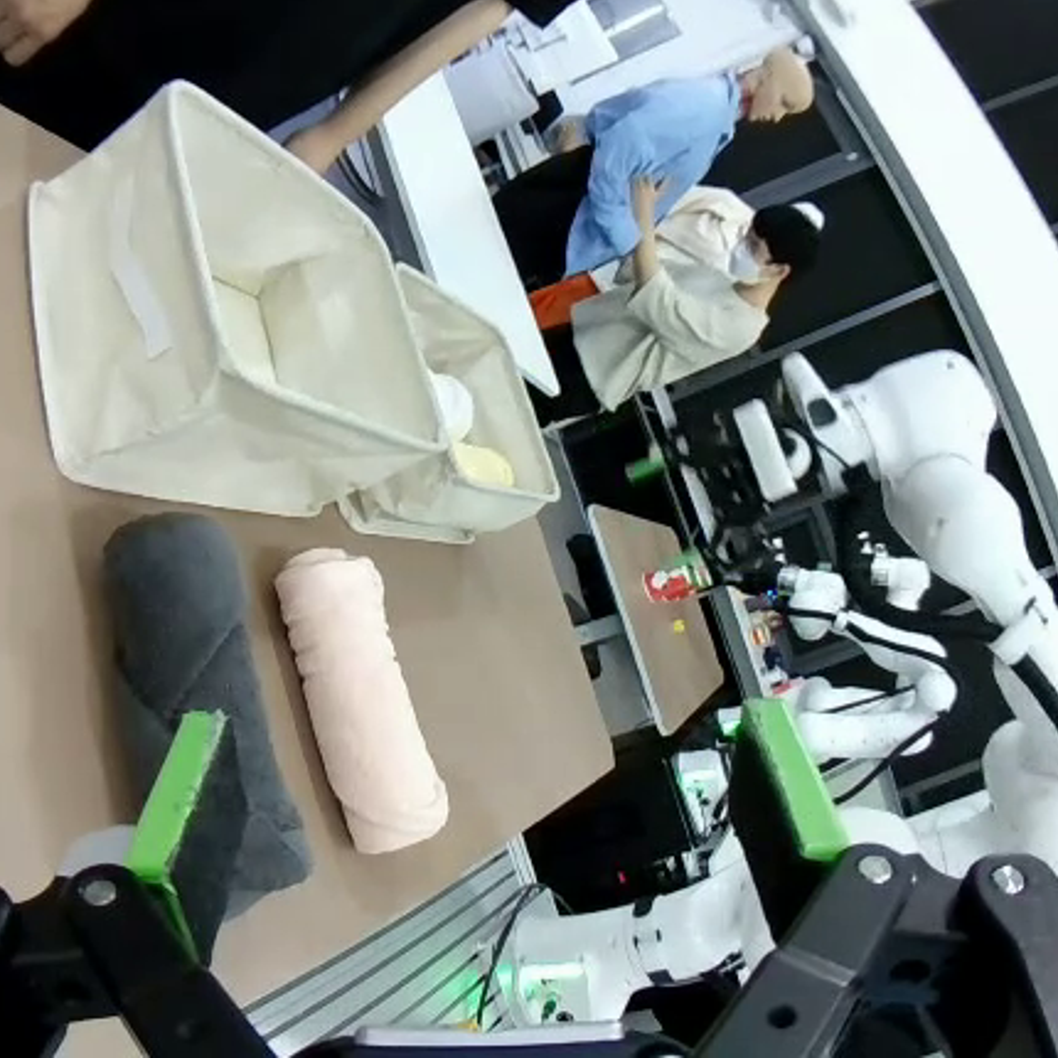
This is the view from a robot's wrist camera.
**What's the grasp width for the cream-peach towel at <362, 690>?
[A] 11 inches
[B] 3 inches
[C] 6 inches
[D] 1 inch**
B

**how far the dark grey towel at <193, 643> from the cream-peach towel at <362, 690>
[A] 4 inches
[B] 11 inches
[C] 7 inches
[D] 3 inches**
C

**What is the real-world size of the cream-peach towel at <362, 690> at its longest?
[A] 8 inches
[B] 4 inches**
A

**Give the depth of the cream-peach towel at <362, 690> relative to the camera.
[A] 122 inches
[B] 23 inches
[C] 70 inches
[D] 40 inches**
B

